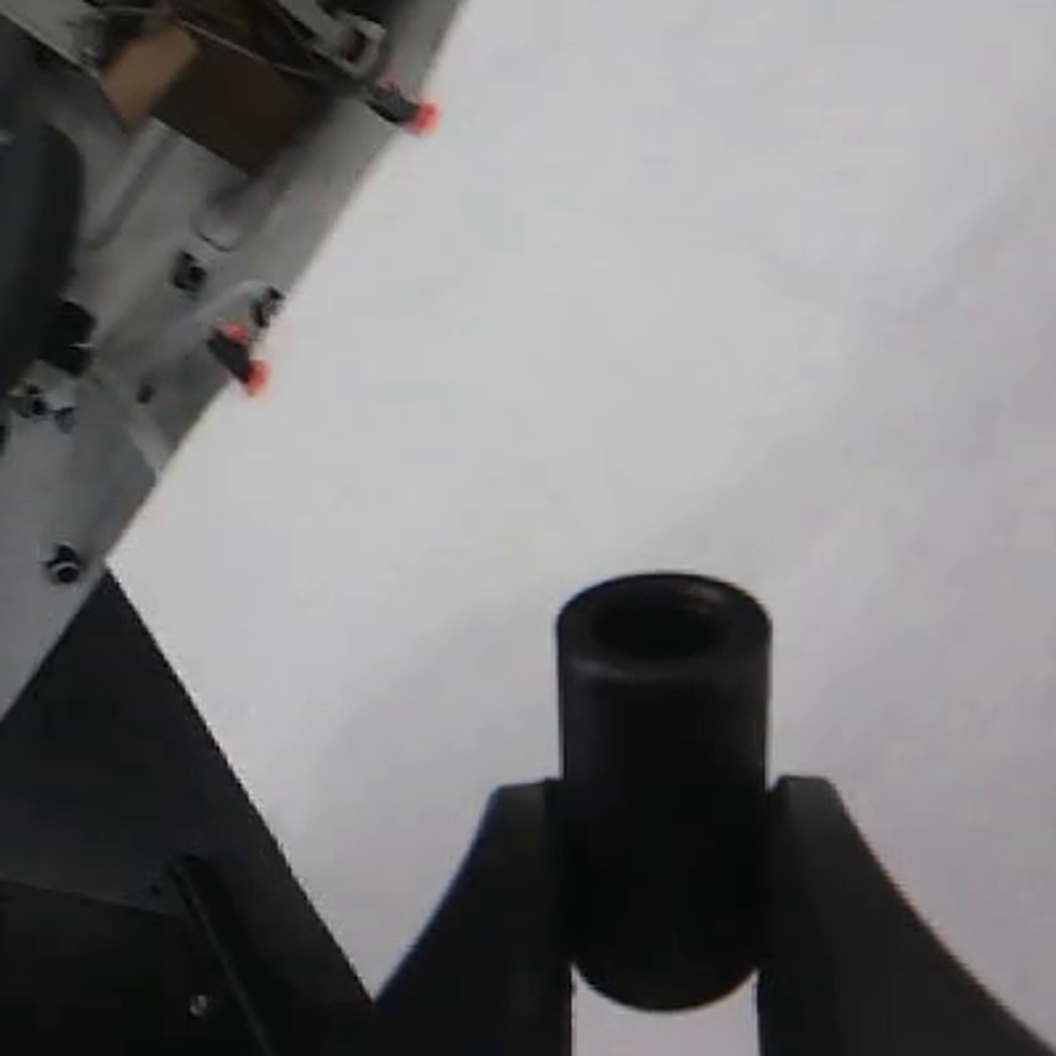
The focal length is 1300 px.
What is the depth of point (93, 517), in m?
2.341
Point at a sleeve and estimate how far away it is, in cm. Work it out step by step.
Pixel: (662, 692)
Opposite edges: (664, 572), (664, 1012)
Size in pixels = 1012 − 572 = 440 px
Real size ≈ 3.6 cm
Depth = focal length × real size / size in pixels = 1300 × 3.6 / 440 = 10.6 cm
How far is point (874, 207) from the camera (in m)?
0.442
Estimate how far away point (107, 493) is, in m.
2.337
